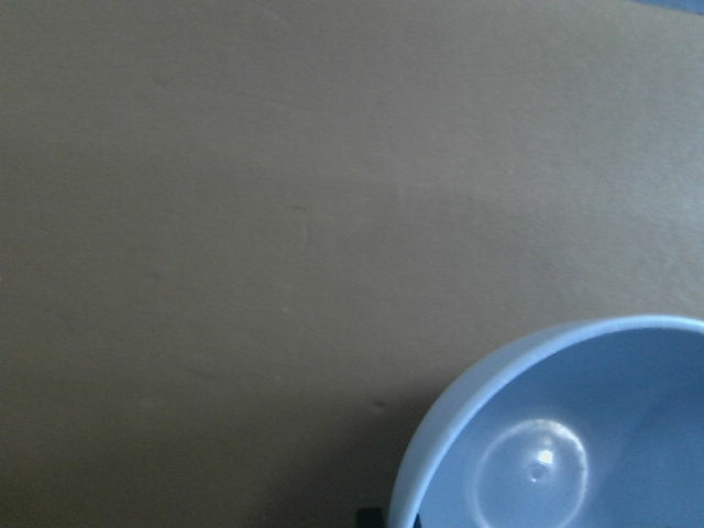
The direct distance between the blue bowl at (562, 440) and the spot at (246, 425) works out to 10.9 centimeters.
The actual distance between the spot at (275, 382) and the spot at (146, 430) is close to 4.5 centimeters.
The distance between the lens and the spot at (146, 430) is 17.0 centimeters.
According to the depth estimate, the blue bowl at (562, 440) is 17.7 centimeters from the camera.
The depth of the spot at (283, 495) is 17.6 centimeters.
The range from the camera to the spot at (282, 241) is 17.2 centimeters.
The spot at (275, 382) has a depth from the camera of 17.4 centimeters.
